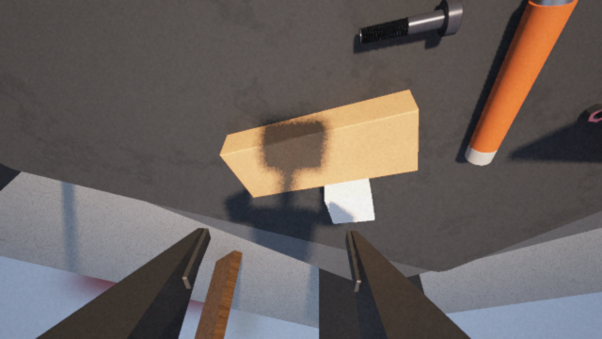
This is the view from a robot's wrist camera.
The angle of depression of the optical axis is 42°.
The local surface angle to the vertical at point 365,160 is 90°.
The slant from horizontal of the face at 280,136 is 89°.
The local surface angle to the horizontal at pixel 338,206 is 0°.
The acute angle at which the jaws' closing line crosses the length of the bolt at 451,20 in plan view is 14°.
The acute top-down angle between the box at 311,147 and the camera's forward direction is 69°.
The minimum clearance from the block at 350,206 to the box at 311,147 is 0.4 cm.
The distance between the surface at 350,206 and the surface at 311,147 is 5.9 cm.
